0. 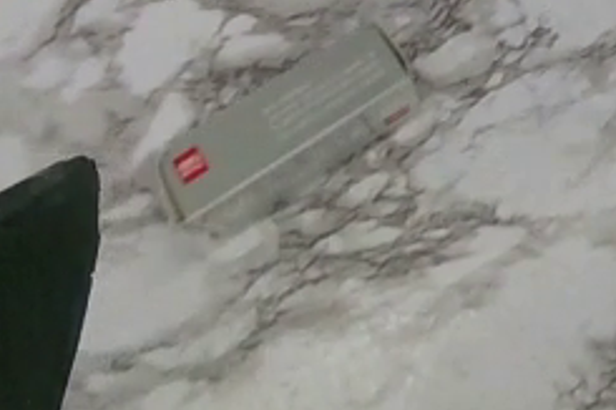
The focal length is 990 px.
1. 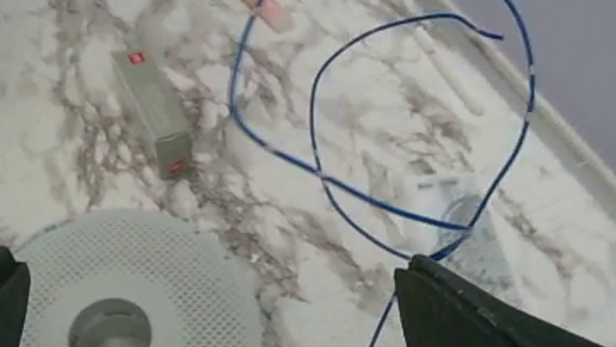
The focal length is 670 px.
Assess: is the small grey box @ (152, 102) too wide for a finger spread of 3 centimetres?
yep

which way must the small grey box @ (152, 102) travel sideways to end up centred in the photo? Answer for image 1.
right

